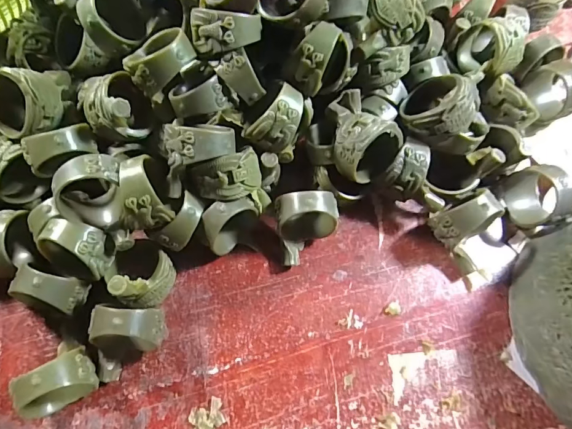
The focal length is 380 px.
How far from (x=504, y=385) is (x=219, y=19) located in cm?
18.5

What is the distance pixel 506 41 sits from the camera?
0.190 m

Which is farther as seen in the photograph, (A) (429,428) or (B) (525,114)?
(B) (525,114)

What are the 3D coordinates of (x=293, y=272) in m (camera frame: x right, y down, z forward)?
(0.003, 0.027, 0.174)

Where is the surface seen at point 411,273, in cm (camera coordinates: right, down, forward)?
(5.7, 2.7, 17.9)

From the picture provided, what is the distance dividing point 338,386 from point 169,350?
7.2cm

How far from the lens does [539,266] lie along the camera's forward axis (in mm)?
171

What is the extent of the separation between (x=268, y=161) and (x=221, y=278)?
2.22 inches

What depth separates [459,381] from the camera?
0.164 m

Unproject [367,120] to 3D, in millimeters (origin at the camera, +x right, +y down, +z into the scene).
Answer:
(33, -39, 160)

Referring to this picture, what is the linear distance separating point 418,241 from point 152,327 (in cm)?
12.5

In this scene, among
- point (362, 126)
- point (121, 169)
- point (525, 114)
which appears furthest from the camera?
point (525, 114)

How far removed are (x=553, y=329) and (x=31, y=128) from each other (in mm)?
219

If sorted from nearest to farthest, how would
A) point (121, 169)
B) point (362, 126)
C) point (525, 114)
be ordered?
point (121, 169) < point (362, 126) < point (525, 114)

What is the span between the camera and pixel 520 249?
187mm

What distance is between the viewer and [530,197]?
0.638 ft

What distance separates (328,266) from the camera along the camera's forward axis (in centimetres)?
17.7

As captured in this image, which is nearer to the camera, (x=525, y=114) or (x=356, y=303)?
(x=356, y=303)

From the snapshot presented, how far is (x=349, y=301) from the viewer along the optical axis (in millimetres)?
172

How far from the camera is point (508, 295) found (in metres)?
0.179

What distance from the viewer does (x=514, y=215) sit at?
0.621 feet

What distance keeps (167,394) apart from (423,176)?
14.1 cm
